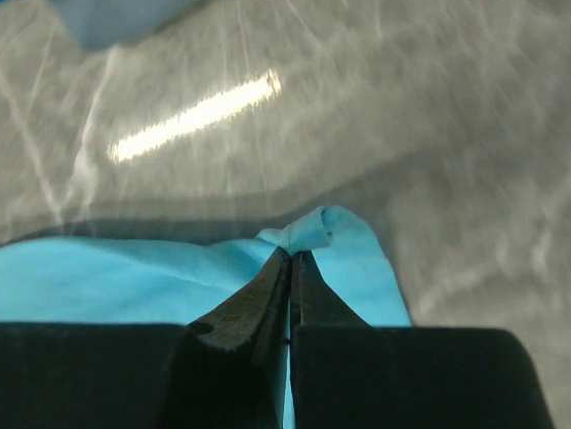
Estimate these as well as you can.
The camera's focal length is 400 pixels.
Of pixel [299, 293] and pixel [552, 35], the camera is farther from pixel [552, 35].
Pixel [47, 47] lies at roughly 0.184 m from the camera.
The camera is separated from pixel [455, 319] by 0.188 m.
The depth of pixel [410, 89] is 0.155 m.
